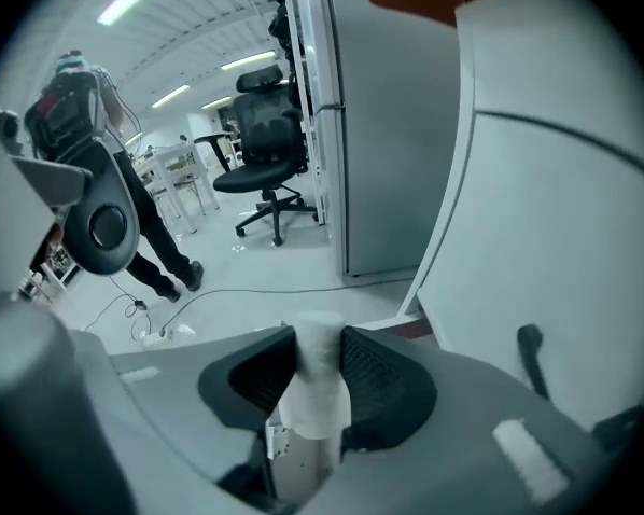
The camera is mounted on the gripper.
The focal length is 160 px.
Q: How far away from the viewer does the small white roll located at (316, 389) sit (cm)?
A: 10.2 cm
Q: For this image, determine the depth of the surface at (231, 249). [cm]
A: 107.1 cm
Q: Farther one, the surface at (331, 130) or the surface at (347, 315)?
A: the surface at (347, 315)
